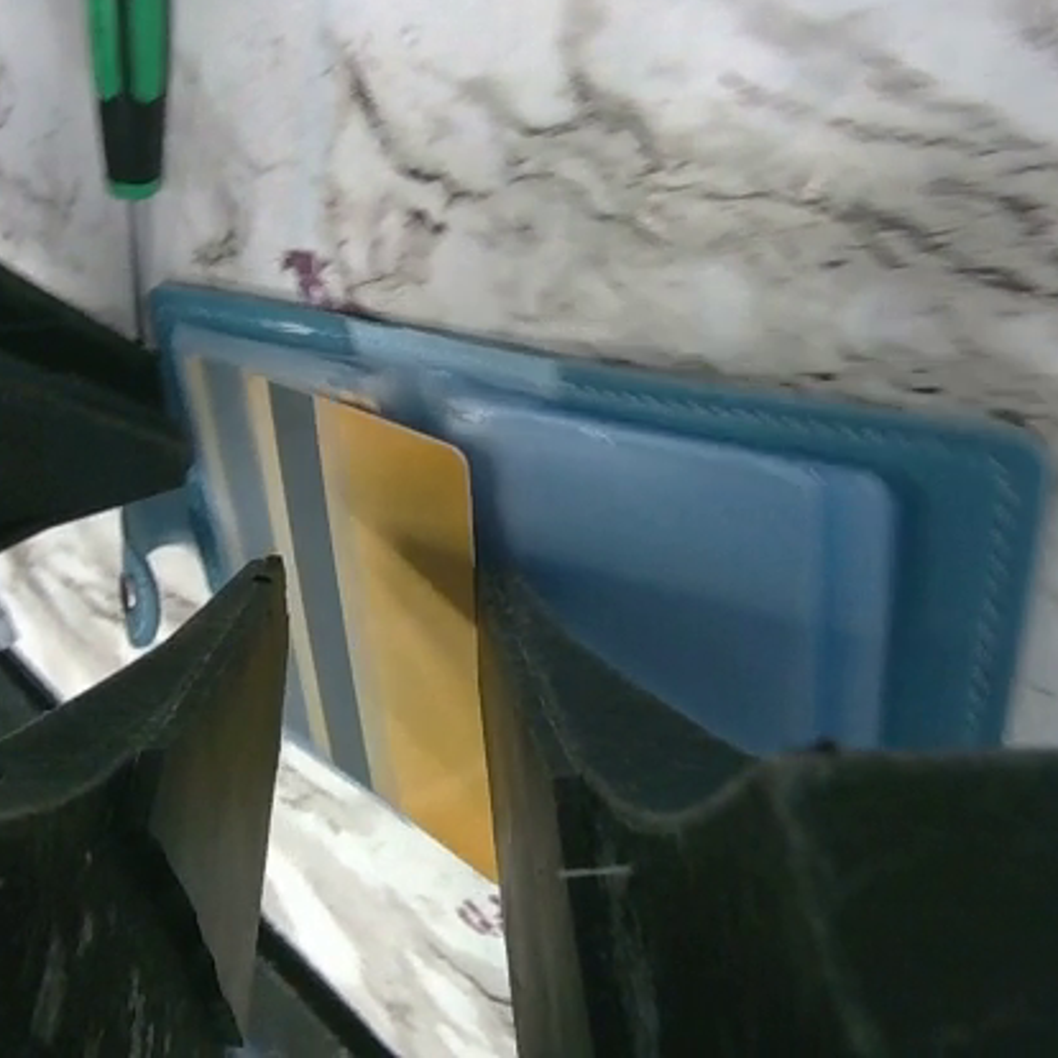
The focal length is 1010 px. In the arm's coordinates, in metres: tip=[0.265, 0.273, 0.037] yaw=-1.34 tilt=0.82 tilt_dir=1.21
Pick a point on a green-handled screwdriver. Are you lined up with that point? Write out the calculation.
Green-handled screwdriver: at (126, 37)
Where the gripper would land if lowered vertically: (454, 538)
Error right in the picture ~ -0.067 m
Error up in the picture ~ 0.074 m
Picture right, in the arm's axes = (cos(yaw), sin(yaw)) = (cos(-1.34), sin(-1.34)) = (0.229, -0.973)
Picture up, in the arm's axes = (-sin(yaw), cos(yaw)) = (0.973, 0.229)
Move = error right * picture right + error up * picture up = -0.067 * (0.229, -0.973) + 0.074 * (0.973, 0.229) = (0.057, 0.082) m
Target = tip + move = (0.265, 0.273) + (0.057, 0.082) = (0.322, 0.355) m
Distance to move = sqrt(0.057**2 + 0.082**2) = 0.100 m
Lined up (within 0.02 m)? 0.100 >= 0.02, so no
